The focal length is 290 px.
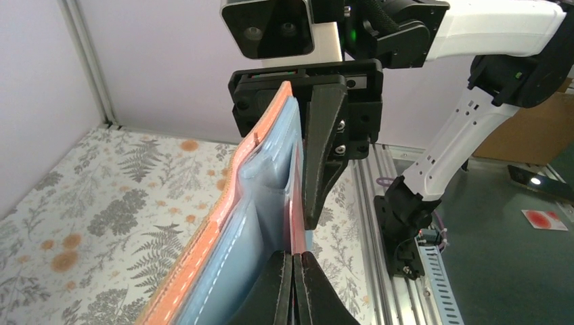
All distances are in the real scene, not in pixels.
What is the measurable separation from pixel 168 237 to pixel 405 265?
1.526 feet

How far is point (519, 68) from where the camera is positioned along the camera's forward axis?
1.181 feet

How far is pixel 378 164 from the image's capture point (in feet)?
2.63

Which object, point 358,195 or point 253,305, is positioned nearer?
point 253,305

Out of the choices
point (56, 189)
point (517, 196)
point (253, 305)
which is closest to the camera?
point (253, 305)

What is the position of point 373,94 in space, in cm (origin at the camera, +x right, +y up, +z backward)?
(5.6, 4.4, -19.3)

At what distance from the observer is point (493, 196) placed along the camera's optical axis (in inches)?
29.47

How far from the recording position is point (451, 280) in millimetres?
563

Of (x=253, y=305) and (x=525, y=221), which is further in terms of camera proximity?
(x=525, y=221)

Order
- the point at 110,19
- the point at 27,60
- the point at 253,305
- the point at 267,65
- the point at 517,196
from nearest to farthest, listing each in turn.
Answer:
the point at 253,305 < the point at 267,65 < the point at 27,60 < the point at 110,19 < the point at 517,196

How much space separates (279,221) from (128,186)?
2.125ft

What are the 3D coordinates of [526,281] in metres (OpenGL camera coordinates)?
(0.475, -0.239, -0.579)

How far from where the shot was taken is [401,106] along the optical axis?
0.79m

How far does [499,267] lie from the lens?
23.50 inches

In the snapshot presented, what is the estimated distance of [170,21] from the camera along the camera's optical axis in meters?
0.67

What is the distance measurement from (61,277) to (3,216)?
20.5 centimetres

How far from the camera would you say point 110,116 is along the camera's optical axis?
83.2 cm

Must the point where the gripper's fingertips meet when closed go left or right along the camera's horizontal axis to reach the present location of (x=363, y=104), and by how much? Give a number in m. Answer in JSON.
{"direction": "right", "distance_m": 0.048}

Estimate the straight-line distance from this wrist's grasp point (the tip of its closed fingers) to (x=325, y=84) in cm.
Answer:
11.6

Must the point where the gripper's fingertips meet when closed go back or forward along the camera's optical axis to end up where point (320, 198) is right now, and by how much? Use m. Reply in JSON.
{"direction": "forward", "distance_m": 0.067}

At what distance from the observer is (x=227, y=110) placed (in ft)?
2.69

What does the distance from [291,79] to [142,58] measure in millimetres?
691

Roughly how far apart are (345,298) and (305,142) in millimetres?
447

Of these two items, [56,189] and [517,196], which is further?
[517,196]

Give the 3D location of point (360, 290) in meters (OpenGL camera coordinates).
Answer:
(0.132, -0.236, -0.533)

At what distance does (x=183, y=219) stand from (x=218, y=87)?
1.185ft

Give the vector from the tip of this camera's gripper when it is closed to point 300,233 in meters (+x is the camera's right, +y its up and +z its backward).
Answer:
(0.004, 0.002, -0.038)
